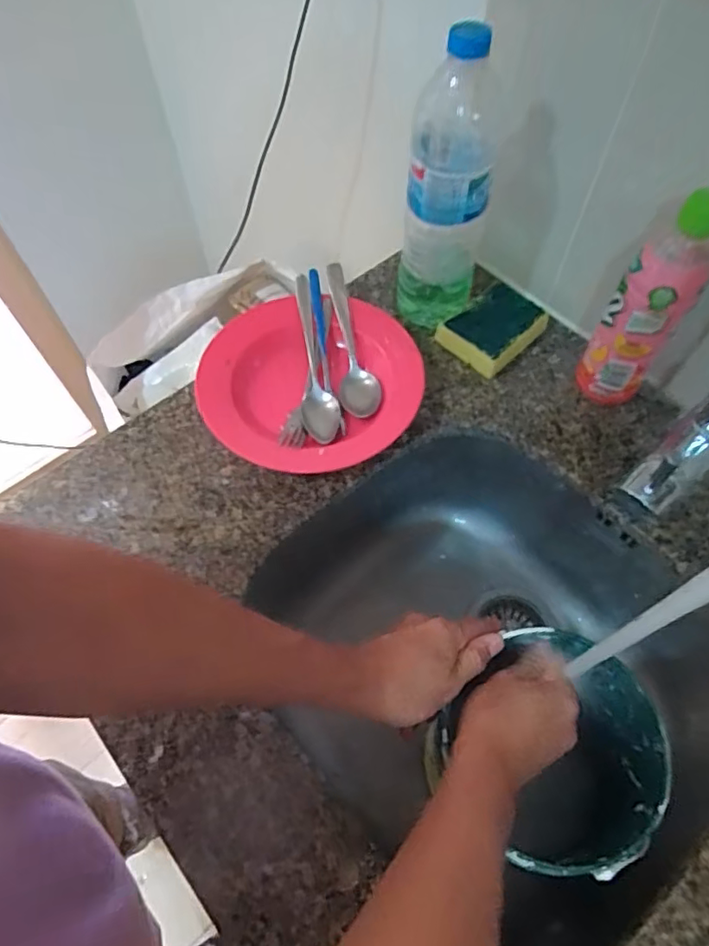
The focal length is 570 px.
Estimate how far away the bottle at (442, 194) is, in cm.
53.4
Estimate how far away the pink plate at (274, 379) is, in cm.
57.8
